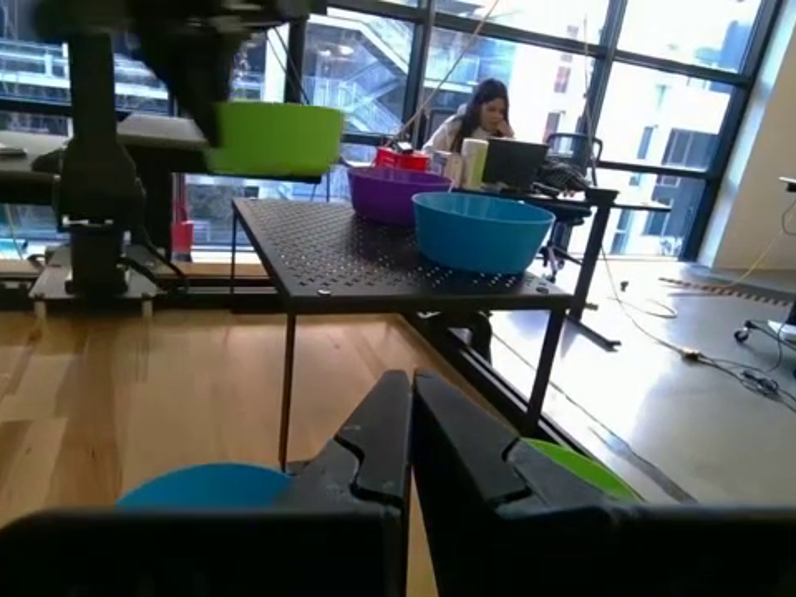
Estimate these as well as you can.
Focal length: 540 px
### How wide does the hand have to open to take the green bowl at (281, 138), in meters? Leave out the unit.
0.049

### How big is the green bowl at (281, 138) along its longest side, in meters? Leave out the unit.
0.086

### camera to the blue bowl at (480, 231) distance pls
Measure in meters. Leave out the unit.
0.416

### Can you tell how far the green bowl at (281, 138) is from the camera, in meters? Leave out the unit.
0.380

